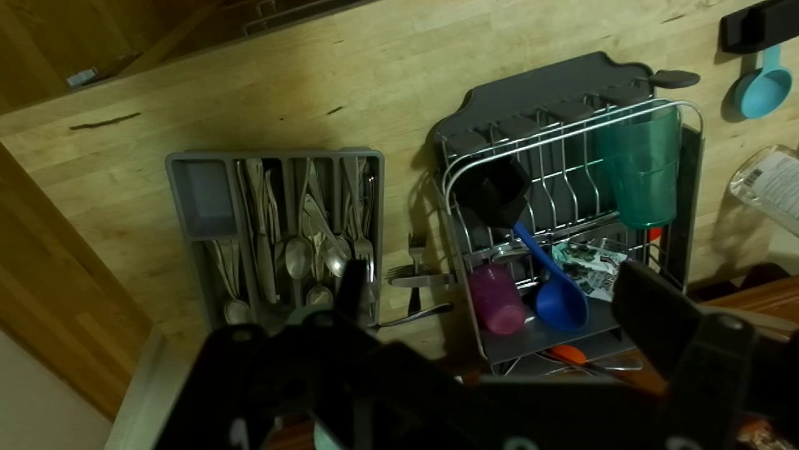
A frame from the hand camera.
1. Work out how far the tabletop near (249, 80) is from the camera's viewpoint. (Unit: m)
0.540 meters
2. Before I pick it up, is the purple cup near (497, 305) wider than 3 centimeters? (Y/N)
Y
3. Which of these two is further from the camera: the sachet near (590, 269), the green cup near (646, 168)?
the sachet
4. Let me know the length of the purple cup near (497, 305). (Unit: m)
0.107 meters
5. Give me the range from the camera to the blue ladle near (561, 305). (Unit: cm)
68.1 centimeters
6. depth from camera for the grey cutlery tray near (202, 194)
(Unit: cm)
59.9 centimeters
